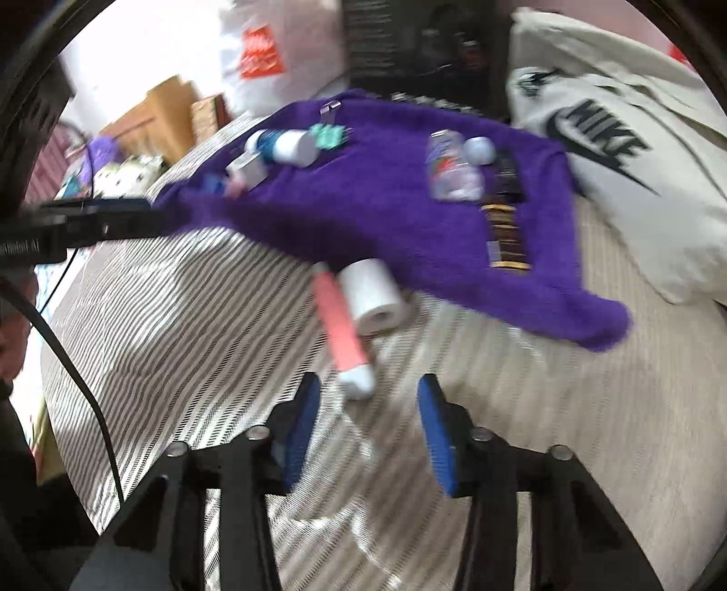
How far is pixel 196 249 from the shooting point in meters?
0.213

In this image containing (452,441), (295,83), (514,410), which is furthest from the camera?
(295,83)

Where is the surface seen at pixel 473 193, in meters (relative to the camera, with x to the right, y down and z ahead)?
(0.080, -0.088, 0.191)

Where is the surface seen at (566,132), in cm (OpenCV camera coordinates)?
(19.4, -17.3, 18.2)

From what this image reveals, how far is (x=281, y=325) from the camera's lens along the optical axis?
6.55 inches

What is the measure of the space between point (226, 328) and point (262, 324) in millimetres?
28

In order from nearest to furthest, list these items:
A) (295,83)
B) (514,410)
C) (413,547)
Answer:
(413,547) < (514,410) < (295,83)

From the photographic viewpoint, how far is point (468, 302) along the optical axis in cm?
15.1

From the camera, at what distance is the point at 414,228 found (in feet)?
0.627

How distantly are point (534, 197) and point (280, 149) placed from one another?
23.7 cm

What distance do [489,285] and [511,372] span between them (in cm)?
5.1

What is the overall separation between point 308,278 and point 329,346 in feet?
0.171

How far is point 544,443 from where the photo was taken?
0.379ft

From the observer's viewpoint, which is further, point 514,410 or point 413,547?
point 514,410

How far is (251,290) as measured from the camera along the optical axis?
7.18 inches

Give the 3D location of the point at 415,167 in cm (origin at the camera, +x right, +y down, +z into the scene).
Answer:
(4.2, -12.9, 23.0)

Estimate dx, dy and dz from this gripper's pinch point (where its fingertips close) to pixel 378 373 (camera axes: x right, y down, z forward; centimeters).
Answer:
(0.4, -0.2, 1.8)

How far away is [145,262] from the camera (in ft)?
0.714

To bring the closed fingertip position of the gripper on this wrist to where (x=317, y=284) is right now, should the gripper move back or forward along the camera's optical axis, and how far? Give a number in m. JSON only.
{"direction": "forward", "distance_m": 0.037}

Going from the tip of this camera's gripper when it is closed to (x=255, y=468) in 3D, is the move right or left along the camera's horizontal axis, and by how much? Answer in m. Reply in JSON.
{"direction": "left", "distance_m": 0.032}

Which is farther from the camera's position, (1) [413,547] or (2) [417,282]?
(2) [417,282]

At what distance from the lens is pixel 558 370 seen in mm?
134

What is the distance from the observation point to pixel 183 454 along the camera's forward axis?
0.200ft

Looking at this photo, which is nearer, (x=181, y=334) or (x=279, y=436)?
(x=279, y=436)

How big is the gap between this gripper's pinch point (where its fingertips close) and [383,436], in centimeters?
2.7

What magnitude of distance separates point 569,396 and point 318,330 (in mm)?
155

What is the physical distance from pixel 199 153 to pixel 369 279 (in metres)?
0.411
